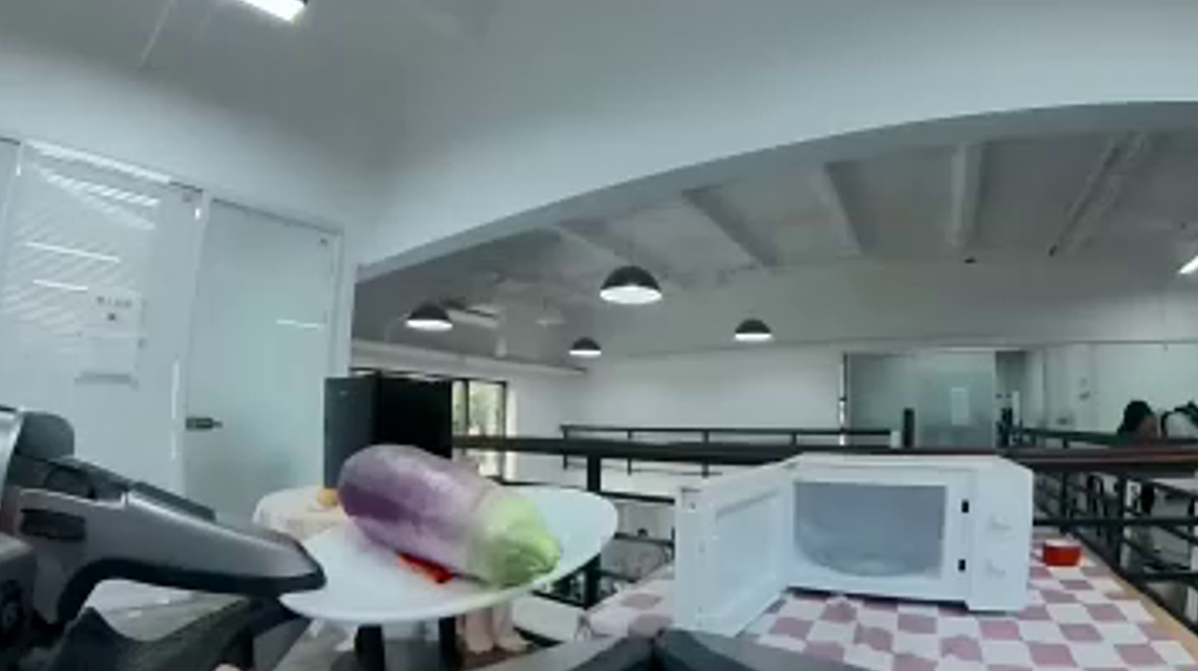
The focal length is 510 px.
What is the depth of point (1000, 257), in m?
5.88
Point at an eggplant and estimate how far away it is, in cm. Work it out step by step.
Location: (416, 500)
Endpoints: (433, 560), (468, 465)
Size in the image = sqrt((468 - 433)^2 + (560 - 465)^2) = 101 px
Actual size: about 4.1 cm
Depth = focal length * actual size / size in the image = 510 * 4.1 / 101 = 20.7 cm
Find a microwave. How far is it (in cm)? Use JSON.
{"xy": [845, 527], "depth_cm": 97.3}
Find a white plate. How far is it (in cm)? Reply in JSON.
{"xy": [372, 585], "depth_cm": 19.2}
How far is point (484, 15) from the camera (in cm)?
284.1
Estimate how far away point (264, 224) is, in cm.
271.8
